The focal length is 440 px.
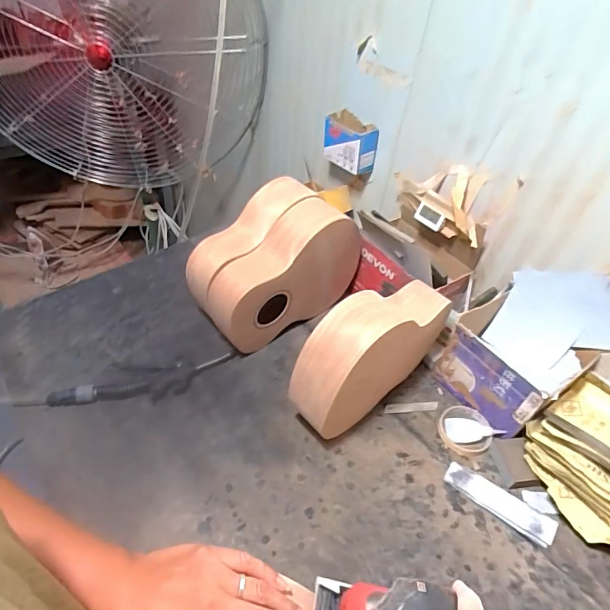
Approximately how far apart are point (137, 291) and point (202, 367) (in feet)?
0.808

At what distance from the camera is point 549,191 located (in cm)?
67.6

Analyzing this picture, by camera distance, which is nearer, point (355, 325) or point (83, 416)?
point (355, 325)

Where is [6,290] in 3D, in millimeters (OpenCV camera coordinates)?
(-1238, -58, 1758)

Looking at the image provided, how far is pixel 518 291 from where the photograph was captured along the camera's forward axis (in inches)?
30.30

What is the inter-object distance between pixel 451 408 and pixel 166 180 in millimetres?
1028

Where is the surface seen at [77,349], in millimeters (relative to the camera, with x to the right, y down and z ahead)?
(-415, 81, 778)

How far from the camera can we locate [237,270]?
71.2 cm

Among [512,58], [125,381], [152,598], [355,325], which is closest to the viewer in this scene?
[152,598]

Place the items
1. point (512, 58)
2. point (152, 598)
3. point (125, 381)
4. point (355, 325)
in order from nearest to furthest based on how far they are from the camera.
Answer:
point (152, 598) < point (355, 325) < point (512, 58) < point (125, 381)

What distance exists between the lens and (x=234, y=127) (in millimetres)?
1161

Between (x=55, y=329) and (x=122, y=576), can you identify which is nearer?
(x=122, y=576)

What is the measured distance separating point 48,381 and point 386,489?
58.5 cm

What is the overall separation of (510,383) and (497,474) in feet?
0.480

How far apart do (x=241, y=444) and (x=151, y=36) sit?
0.935 m

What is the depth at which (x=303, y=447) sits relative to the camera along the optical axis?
2.301ft

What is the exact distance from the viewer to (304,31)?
3.355 feet

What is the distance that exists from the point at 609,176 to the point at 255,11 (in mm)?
778

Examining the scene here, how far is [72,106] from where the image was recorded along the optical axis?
107.7 cm

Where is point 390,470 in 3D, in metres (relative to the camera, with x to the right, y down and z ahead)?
(0.131, 0.257, 0.682)

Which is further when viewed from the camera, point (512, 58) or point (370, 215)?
point (370, 215)

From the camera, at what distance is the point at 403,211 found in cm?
92.2

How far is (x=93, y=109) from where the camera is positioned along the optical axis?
1.087 m
